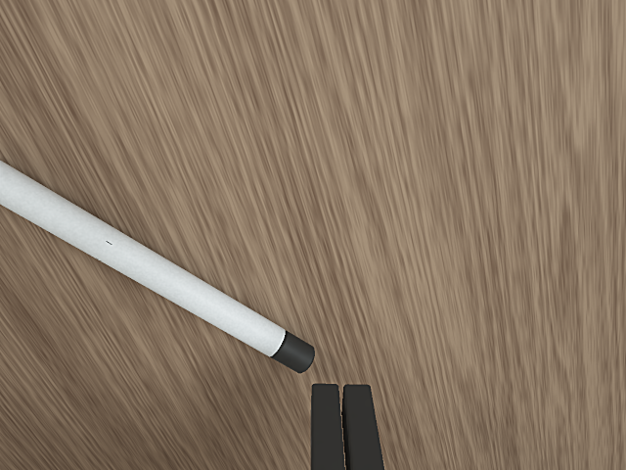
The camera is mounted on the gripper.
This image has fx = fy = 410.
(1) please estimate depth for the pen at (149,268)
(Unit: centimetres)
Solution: roughly 12.1 centimetres
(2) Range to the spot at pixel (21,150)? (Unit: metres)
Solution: roughly 0.115 metres
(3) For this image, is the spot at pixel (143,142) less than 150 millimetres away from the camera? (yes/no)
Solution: yes
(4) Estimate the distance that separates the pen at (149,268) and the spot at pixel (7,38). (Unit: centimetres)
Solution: roughly 6.8 centimetres
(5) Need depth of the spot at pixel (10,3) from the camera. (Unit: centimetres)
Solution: roughly 10.1 centimetres
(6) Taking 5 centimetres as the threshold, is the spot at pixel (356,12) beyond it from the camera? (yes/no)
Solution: yes
